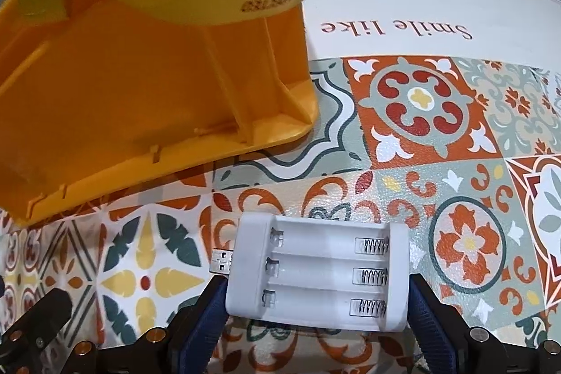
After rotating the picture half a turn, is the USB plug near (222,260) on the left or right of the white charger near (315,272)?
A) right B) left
A
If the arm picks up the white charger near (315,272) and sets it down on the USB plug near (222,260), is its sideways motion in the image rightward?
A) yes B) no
B
